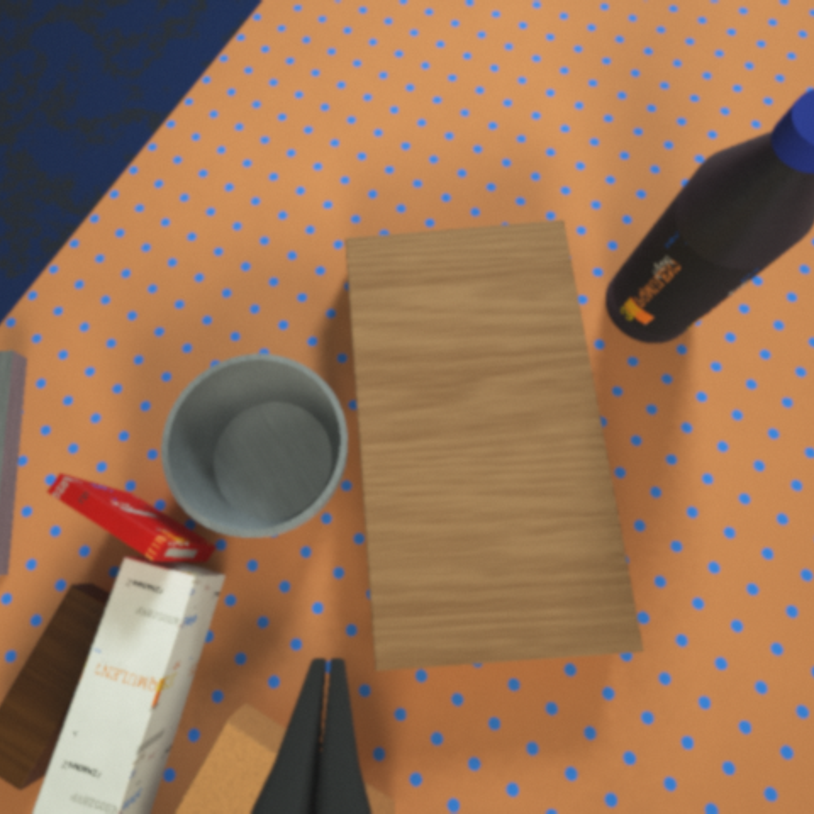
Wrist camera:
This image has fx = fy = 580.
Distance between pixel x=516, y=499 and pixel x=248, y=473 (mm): 161 mm
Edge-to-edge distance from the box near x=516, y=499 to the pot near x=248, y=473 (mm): 7 mm
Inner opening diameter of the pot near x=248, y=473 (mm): 93 mm
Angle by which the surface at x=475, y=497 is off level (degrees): 0 deg
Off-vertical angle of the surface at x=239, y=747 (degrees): 90 deg
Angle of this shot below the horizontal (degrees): 75 deg
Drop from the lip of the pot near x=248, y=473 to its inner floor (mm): 53 mm
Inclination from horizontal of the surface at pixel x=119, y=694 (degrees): 0 deg
